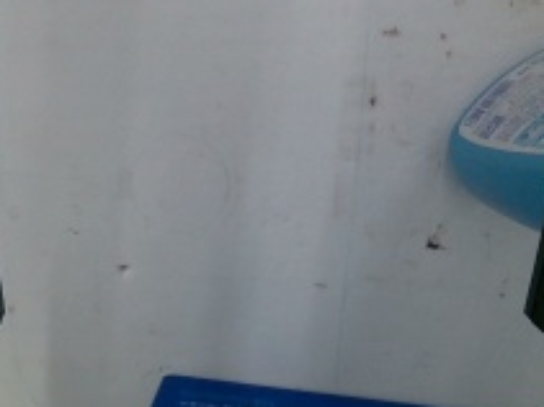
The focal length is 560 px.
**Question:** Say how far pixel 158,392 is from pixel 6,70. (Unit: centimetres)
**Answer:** approximately 17.8 cm

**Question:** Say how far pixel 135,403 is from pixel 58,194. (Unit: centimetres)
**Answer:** approximately 12.1 cm

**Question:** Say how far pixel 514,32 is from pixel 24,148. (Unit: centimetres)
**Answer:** approximately 23.9 cm

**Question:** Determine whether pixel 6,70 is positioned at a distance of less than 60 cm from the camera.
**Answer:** yes

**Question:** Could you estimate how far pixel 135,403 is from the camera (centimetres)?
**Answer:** approximately 30.0 cm

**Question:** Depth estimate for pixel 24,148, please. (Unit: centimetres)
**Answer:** approximately 27.2 cm

